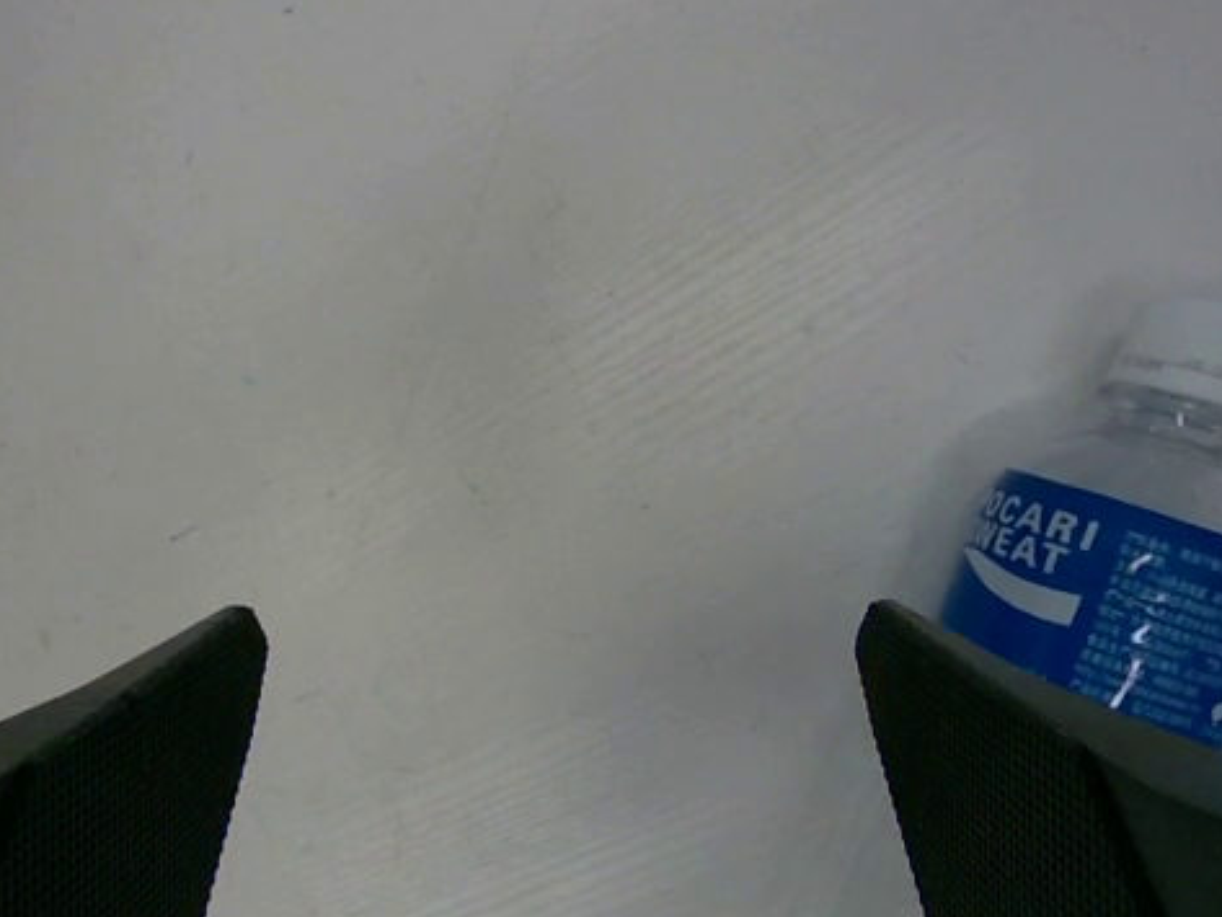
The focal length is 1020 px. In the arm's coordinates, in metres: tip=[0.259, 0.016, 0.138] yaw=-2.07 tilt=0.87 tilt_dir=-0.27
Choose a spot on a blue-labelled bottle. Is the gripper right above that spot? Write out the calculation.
Blue-labelled bottle: at (1119, 585)
Where the gripper would land: (694, 535)
Offset right in the picture ~ 0.092 m
Offset up in the picture ~ -0.003 m
Picture right, in the arm's axes = (cos(yaw), sin(yaw)) = (cos(-2.07), sin(-2.07)) = (-0.479, -0.878)
Picture up, in the arm's axes = (-sin(yaw), cos(yaw)) = (0.878, -0.479)
Move = offset right * picture right + offset up * picture up = 0.092 * (-0.479, -0.878) + (-0.003) * (0.878, -0.479) = (-0.047, -0.079) m
Target = tip + move = (0.259, 0.016) + (-0.047, -0.079) = (0.212, -0.063) m
Distance to move = sqrt((-0.047)**2 + (-0.079)**2) = 0.092 m
Lined up (within 0.02 m)? 0.092 >= 0.02, so no
